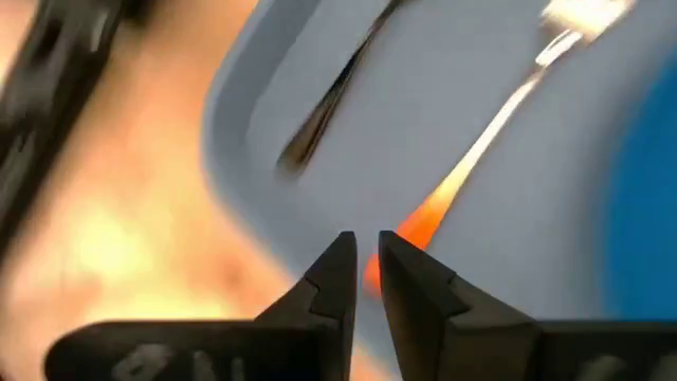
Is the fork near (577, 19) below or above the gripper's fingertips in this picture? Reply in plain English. In the picture, the fork near (577, 19) is above the gripper's fingertips.
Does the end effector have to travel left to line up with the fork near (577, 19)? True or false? False.
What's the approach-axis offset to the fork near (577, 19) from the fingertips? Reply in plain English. In the pointing direction, the distance still to close between the jaws and the fork near (577, 19) is 6.6 cm.
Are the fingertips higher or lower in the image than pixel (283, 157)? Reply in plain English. The fingertips are lower in the image.
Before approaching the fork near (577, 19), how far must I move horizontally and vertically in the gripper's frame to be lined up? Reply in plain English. Aligning the claw with the fork near (577, 19) in the gripper's own frame takes 9.1 cm to the right and 7.3 cm up.
